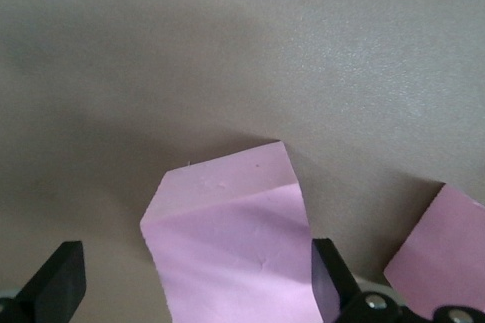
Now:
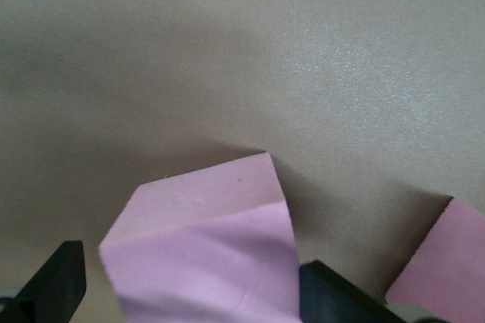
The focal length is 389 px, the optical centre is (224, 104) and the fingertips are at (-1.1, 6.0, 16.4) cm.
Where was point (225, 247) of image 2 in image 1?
[247, 223]
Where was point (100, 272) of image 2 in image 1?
[141, 245]
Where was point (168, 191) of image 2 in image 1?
[194, 176]
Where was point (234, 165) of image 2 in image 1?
[251, 153]
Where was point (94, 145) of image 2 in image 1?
[120, 135]
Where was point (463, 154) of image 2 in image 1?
[454, 144]
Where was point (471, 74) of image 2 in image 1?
[461, 72]
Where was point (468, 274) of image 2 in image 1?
[456, 252]
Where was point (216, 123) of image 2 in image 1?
[231, 116]
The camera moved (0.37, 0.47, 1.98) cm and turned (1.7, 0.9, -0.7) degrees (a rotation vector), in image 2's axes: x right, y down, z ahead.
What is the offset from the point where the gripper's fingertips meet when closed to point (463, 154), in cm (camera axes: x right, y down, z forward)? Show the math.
Same point in image 1: (454, 144)
Lens distortion: small
Without the rotation = (454, 144) rotated by (-1.7, -0.9, 0.7) degrees = (446, 158)
Parallax in x = 446 - 463 = -17 px
Pixels from centre = 446 - 224 = 222 px
Depth = (focal length * move right - pixels from centre * move ahead) / parallax = (389 * 0.37 - 222 * 1.98) / (-17) = (143.93 - 439.56) / (-17) = -295.63 / (-17) = 17.4 cm
Right of the camera = (x - centre x) * depth / focal length = (463 - 224) * 17.4 / 389 = 10.7 cm
Down from the camera = (y - centre y) * depth / focal length = (154 - 104) * 17.4 / 389 = 2.2 cm
Offset = (right, down, depth) - fingertips = (10.7, 2.2, 17.4) - (-1.1, 6.0, 16.4) = (11.8, -3.8, 1.0) cm
Between the fingers? no
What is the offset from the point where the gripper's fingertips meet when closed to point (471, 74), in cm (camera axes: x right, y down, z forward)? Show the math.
Same point in image 1: (461, 72)
Lens distortion: small
Without the rotation = (461, 72) rotated by (-1.7, -0.9, 0.7) degrees = (453, 87)
Parallax in x = 453 - 471 = -18 px
Pixels from centre = 453 - 224 = 229 px
Depth = (focal length * move right - pixels from centre * move ahead) / parallax = (389 * 0.37 - 229 * 1.98) / (-18) = (143.93 - 453.42) / (-18) = -309.49 / (-18) = 17.2 cm
Right of the camera ≈ 11.1 cm
Down from the camera ≈ -1.3 cm
Offset = (right, down, depth) - fingertips = (11.1, -1.3, 17.2) - (-1.1, 6.0, 16.4) = (12.2, -7.3, 0.8) cm
Between the fingers? no
